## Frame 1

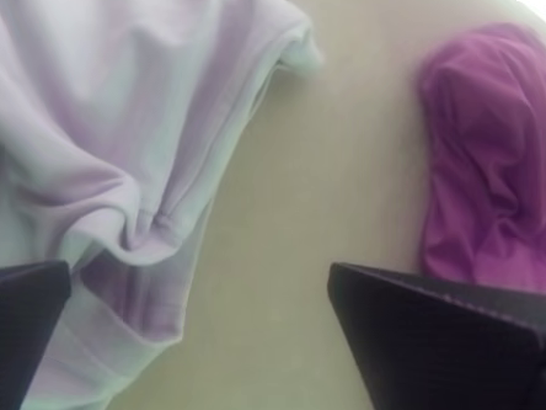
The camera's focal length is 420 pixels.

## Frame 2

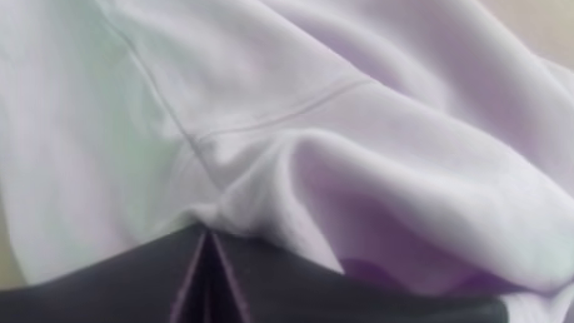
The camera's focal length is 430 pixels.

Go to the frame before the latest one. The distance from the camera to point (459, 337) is 6.4 cm.
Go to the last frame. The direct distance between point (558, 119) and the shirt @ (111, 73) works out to 15.5 cm.
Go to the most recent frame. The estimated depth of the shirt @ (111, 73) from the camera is 15.3 cm.
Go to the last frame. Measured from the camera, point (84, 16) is 16.3 cm away.
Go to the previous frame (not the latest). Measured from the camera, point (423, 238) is 22.4 cm away.
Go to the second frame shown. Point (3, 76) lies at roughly 17.6 cm from the camera.
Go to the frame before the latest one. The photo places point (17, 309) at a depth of 7.6 cm.
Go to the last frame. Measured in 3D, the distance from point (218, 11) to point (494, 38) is 9.0 cm.
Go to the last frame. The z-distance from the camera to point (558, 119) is 10.5 cm.
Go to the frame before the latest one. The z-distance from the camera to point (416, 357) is 7.5 cm.
